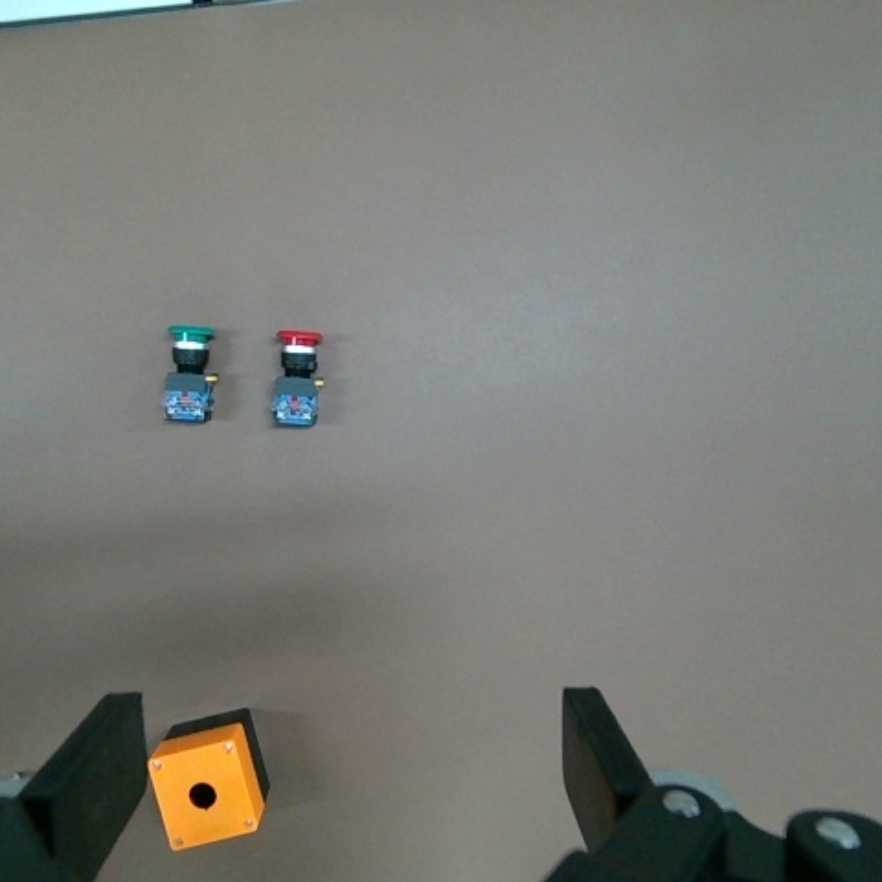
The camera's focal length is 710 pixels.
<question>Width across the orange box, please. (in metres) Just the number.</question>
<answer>0.084</answer>
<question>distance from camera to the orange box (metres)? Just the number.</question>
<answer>0.565</answer>
